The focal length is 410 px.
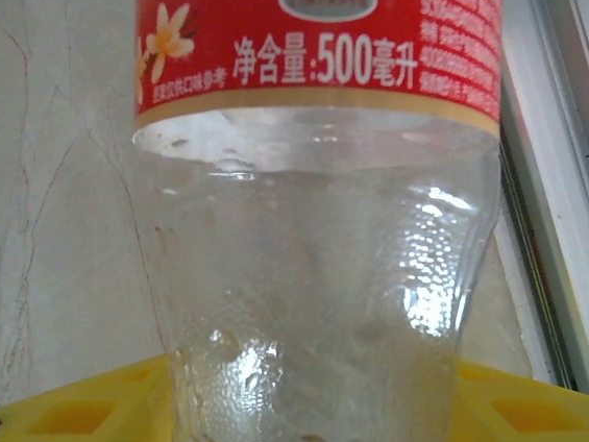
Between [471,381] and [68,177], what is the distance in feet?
0.377

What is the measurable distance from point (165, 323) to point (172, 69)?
0.244 feet

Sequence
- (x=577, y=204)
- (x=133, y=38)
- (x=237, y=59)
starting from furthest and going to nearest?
(x=133, y=38) → (x=577, y=204) → (x=237, y=59)

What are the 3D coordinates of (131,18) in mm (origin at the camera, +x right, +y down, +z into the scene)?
(-45, -56, 113)

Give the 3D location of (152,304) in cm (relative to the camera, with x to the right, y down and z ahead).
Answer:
(-3.9, 2.3, 11.4)

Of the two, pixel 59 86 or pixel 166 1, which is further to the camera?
pixel 59 86

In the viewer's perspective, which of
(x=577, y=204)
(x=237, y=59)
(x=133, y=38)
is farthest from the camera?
(x=133, y=38)

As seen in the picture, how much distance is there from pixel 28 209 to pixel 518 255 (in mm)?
134

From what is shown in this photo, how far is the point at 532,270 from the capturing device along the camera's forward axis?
0.314 feet

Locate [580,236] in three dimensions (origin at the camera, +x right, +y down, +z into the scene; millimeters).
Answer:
(65, 3, 92)

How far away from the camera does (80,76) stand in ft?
0.382

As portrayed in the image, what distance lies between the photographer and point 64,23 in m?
0.117

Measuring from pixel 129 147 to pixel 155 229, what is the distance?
0.026 metres

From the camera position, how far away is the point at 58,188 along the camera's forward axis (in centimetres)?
11.8

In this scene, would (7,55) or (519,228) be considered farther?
(7,55)

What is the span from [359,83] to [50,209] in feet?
0.337

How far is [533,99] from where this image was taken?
9.3 centimetres

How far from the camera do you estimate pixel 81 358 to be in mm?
118

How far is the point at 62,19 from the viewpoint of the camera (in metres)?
0.117

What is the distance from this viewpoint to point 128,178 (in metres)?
0.114

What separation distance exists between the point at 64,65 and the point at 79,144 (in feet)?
0.077

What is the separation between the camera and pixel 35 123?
0.119 m
